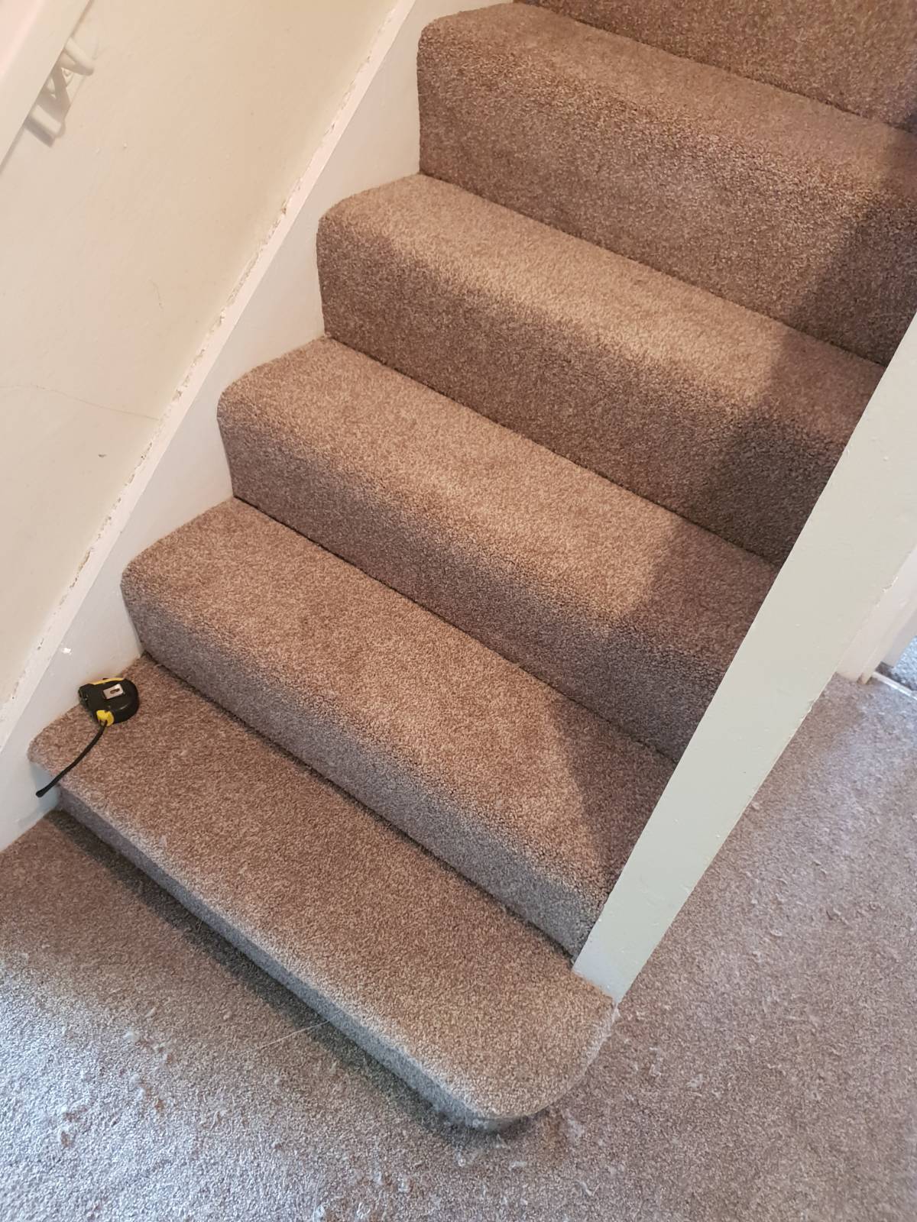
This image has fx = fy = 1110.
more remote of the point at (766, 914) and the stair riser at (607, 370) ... point at (766, 914)
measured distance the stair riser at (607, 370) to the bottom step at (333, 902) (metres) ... 0.7
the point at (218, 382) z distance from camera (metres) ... 1.5
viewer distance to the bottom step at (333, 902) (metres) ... 1.4
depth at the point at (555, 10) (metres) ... 1.7
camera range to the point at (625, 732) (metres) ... 1.4
